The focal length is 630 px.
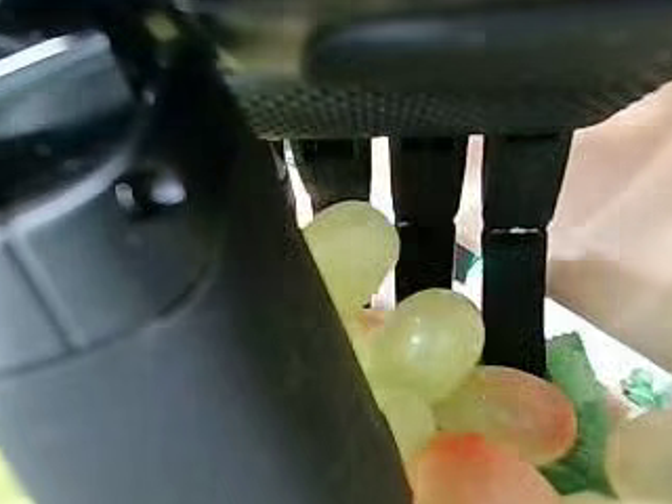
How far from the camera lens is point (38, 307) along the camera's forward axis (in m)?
0.050

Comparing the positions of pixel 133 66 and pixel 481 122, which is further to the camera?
pixel 481 122

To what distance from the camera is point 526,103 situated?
0.267ft

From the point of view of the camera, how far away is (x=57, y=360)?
0.051 meters

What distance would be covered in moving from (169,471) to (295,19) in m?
0.042

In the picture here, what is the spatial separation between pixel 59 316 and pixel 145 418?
1.1 cm

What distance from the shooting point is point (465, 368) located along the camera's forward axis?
0.363ft

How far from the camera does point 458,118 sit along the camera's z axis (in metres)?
0.087

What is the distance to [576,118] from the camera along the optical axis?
0.084 metres

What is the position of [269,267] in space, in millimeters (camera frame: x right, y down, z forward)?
(-6, 1, 56)

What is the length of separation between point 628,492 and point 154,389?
0.089 meters

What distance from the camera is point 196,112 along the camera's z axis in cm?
5.4

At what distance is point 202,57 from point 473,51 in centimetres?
2.5

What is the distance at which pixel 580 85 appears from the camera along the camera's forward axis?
0.067 metres

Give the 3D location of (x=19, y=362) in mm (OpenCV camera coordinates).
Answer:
(-26, 9, 51)

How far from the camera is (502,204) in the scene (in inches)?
5.25

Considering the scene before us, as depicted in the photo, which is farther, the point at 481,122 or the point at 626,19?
the point at 481,122

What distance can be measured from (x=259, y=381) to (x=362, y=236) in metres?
0.066

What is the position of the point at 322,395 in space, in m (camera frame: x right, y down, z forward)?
(-0.001, 0.014, 0.060)

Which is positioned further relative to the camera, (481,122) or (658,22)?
(481,122)
